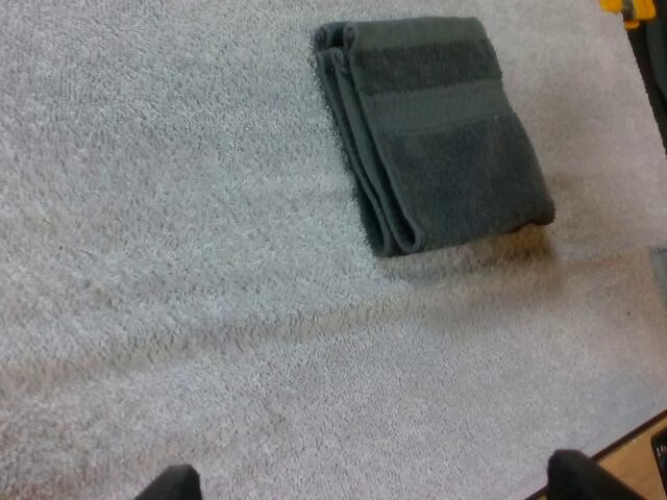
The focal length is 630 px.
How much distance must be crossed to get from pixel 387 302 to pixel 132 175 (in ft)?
0.497

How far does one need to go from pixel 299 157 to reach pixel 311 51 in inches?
2.61

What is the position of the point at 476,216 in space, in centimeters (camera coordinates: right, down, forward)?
(7.8, -2.7, 38.3)

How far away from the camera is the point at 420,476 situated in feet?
1.129

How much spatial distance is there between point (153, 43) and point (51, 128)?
0.068 meters

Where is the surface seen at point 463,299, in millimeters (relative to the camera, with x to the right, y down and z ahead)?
(72, 24, 394)

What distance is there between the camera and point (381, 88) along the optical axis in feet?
1.196

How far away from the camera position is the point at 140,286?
10.87 inches

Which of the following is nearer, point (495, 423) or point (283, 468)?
point (283, 468)

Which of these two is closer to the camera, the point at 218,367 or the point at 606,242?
the point at 218,367

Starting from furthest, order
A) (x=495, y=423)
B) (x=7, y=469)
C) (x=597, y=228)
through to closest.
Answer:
(x=597, y=228), (x=495, y=423), (x=7, y=469)

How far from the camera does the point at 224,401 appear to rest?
28.8 cm

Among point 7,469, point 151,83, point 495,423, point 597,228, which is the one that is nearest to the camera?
point 7,469

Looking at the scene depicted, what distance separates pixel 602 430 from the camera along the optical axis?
0.447m

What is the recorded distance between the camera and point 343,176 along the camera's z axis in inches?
14.07

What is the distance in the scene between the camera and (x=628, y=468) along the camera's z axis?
45.4 cm

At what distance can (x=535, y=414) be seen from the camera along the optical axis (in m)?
0.410

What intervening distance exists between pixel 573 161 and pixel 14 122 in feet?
1.294

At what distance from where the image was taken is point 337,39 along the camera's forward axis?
367 mm

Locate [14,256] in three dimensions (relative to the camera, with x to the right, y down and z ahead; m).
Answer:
(-0.130, -0.002, 0.249)

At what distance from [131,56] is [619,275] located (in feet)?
1.282

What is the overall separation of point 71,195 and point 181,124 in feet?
0.210

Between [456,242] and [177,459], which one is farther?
[456,242]
